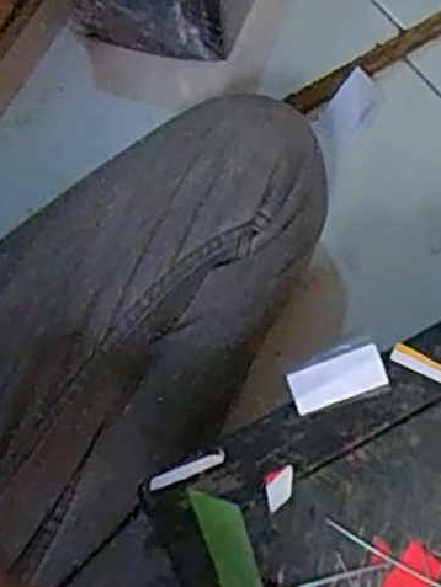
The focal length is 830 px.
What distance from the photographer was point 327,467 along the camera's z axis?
391mm

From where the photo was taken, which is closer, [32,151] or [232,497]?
[232,497]

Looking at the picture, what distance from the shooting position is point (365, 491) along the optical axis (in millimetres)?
386

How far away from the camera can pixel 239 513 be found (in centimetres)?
38.6

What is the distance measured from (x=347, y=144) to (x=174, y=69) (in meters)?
0.163

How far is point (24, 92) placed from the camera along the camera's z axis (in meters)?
0.684

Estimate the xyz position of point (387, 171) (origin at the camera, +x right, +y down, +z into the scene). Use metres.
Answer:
(0.138, -0.101, 0.678)

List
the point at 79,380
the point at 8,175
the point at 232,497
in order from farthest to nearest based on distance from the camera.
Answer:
the point at 8,175 > the point at 79,380 > the point at 232,497

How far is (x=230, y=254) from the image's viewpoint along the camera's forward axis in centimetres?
52.6

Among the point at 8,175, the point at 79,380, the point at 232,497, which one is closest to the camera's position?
the point at 232,497

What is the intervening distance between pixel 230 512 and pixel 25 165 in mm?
392

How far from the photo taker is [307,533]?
38.1 centimetres

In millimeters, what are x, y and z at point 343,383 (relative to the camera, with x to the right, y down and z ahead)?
(59, 42, 401)

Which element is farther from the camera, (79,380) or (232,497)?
(79,380)

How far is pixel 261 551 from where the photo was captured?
379 millimetres

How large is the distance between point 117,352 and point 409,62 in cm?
38.5

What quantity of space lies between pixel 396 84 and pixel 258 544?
17.91 inches

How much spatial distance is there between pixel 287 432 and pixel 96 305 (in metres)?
0.165

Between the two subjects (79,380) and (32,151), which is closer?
(79,380)

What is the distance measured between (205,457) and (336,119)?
1.253 feet

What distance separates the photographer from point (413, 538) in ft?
1.236

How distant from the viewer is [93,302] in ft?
1.672

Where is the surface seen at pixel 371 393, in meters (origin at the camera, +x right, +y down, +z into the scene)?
(0.072, 0.047, 0.399)
